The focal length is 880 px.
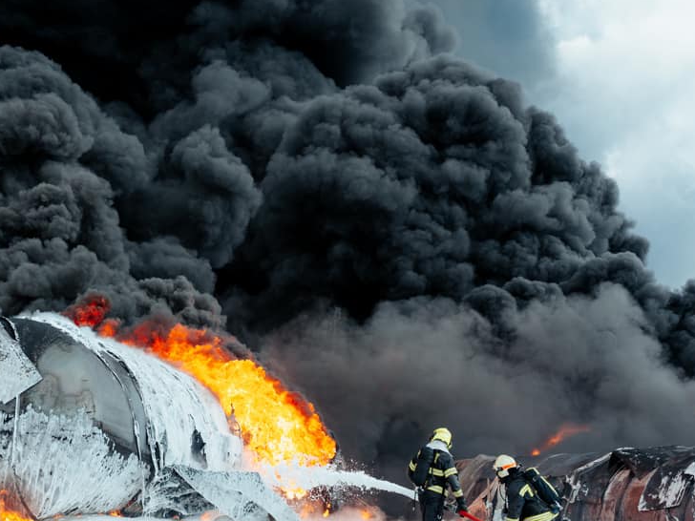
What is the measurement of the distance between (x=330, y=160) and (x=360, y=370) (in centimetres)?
782

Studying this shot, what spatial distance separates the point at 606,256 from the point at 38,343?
1037 inches

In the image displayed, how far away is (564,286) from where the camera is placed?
31008 mm

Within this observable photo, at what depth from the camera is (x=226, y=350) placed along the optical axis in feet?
59.6

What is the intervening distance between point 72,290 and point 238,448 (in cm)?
770

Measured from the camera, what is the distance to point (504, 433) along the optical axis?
25.7 m

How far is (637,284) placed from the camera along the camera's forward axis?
103 ft

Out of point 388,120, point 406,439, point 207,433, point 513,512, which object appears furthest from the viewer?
point 388,120

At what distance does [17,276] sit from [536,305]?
16.2m

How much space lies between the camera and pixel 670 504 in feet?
40.9

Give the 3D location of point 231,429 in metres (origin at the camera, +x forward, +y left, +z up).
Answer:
(13.52, 1.82, -2.64)

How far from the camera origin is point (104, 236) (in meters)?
22.6

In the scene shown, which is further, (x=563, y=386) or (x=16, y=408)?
(x=563, y=386)

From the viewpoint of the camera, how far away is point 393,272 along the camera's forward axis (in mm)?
30293

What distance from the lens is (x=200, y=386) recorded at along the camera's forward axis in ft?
43.6

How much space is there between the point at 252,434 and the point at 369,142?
56.3ft

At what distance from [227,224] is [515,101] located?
13.5 m

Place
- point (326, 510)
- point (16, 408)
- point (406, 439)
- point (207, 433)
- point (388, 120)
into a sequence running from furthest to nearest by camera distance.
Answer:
point (388, 120)
point (406, 439)
point (326, 510)
point (207, 433)
point (16, 408)

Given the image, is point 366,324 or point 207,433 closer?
point 207,433

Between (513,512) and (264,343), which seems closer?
(513,512)

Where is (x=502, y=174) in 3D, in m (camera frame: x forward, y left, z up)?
(33.06, -5.52, 3.11)

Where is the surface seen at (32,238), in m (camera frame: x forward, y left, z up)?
(20.13, 7.45, 0.54)

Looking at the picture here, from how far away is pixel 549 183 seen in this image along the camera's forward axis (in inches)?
1463
